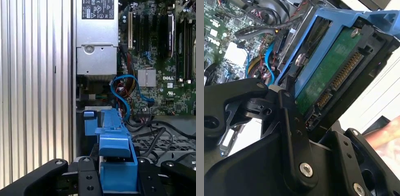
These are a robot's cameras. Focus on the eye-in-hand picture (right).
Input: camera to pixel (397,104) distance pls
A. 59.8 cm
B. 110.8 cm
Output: A.
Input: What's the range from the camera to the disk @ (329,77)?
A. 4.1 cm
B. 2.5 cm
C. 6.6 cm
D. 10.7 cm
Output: D.
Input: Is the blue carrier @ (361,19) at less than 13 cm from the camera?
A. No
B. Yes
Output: B.
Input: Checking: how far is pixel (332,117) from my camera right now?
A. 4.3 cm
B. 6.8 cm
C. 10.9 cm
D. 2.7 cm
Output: C.
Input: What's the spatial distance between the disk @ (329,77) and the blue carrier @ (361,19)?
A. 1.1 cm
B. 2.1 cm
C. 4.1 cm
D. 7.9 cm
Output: C.
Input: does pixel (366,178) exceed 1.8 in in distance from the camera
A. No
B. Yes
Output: B.
